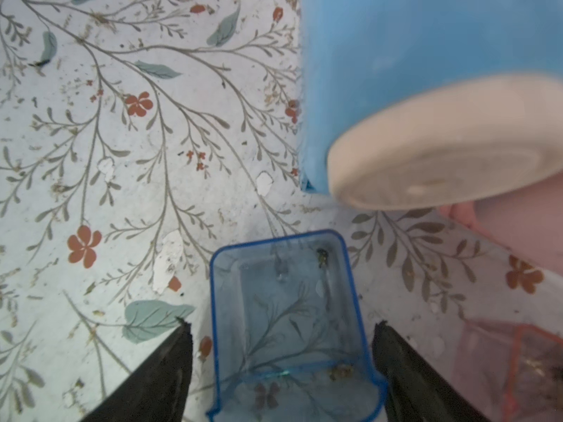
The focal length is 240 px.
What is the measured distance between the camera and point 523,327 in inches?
4.00

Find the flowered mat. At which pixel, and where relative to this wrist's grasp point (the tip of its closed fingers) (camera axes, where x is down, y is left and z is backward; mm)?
[59, 145], offset (-83, 124, -34)

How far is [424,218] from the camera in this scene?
113 millimetres

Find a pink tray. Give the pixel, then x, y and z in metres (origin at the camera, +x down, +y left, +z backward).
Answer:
(552,362), at (0.059, -0.114, -0.098)

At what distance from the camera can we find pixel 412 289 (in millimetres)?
107

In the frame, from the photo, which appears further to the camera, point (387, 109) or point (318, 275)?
point (318, 275)

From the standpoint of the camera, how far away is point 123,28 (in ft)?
0.476

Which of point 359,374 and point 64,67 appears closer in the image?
point 359,374

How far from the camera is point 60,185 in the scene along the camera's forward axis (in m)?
0.125

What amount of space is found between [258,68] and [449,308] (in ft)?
0.490

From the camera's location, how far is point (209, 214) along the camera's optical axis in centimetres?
11.8

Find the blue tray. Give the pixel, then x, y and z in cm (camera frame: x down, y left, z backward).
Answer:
(278, 285), at (3.2, 0.1, -11.0)

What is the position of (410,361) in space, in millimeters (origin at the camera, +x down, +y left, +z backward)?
(45, -41, -75)

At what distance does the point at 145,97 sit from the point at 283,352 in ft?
0.474

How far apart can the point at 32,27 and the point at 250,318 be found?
8.41 inches

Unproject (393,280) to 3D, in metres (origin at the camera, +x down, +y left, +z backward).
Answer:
(0.030, -0.052, -0.108)

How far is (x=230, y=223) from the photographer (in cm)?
11.7

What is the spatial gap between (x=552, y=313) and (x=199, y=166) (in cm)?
17.5

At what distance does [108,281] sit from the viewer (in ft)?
0.374
